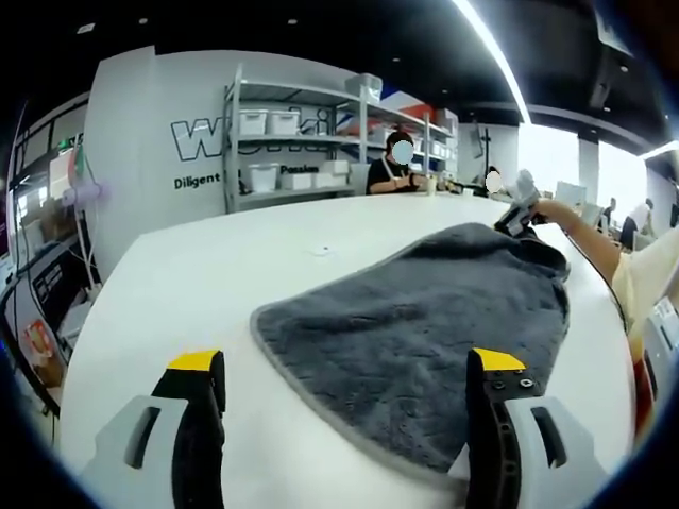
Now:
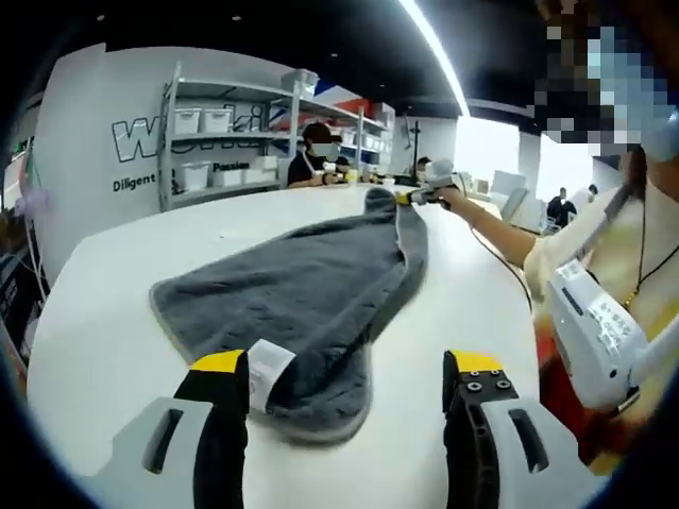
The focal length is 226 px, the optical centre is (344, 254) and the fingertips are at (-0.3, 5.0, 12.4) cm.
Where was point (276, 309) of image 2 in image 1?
[445, 355]
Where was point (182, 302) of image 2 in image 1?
[311, 342]
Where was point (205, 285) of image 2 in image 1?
[341, 319]
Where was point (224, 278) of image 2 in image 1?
[363, 311]
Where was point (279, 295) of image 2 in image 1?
[439, 334]
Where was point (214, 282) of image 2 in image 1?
[351, 315]
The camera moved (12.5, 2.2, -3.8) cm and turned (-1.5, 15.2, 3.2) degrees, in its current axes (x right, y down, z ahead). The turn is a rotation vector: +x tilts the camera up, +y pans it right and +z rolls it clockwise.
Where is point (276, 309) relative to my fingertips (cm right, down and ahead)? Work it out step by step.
Match in image 1: (445, 355)
Lens distortion: too large to triangulate
Estimated depth ~ 24.1 cm
Right of the camera ~ -7.6 cm
Down from the camera ~ 6.2 cm
From the fingertips = (right, down, depth) - fingertips = (-7.6, 6.2, 24.1) - (-0.3, 5.0, 12.4) = (-7.3, 1.2, 11.7) cm
Would the fingertips close on that exact spot? no
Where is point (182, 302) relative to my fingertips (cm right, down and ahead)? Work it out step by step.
Match in image 1: (311, 342)
Lens distortion: too large to triangulate
Estimated depth ~ 22.5 cm
Right of the camera ~ -20.3 cm
Down from the camera ~ 6.0 cm
From the fingertips = (right, down, depth) - fingertips = (-20.3, 6.0, 22.5) - (-0.3, 5.0, 12.4) = (-20.0, 1.0, 10.1) cm
Would the fingertips close on that exact spot? no
